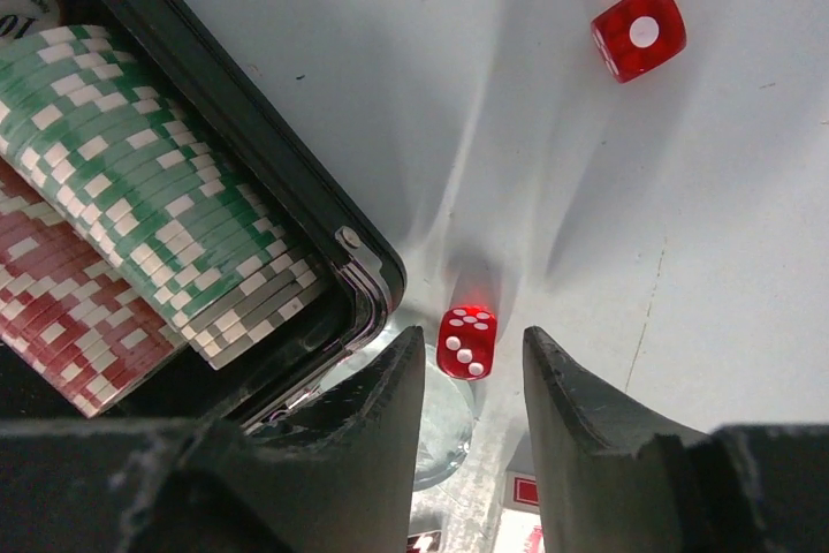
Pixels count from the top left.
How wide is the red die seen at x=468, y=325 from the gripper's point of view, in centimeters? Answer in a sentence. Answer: The width across the red die seen at x=468, y=325 works out to 1.7 cm.
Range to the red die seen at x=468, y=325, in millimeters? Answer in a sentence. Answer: Seen from the camera, the red die seen at x=468, y=325 lies at a depth of 155 mm.
